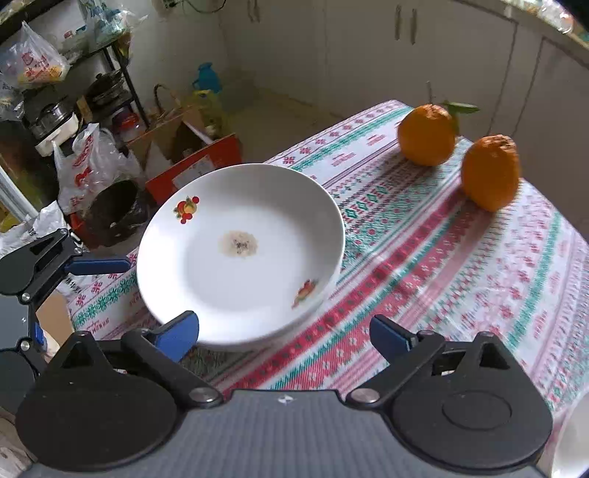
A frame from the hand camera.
Prompt: How far from the point at 57,224 is the point at 399,345? Answer in millimeters. Answer in a sentence.
Response: It's about 865 mm.

Prompt: The point at 399,345 is how far from the camera? Answer in millimeters. Tell me briefly.
Response: Close to 97 mm.

Prompt: need distance the point at 106,151 to the point at 126,172
Answer in millimeters. Answer in a sentence.
Response: I get 150 mm.

Prompt: The point at 106,151 — depth? Answer in millimeters. Tell me briefly.
Response: Estimated at 905 mm.

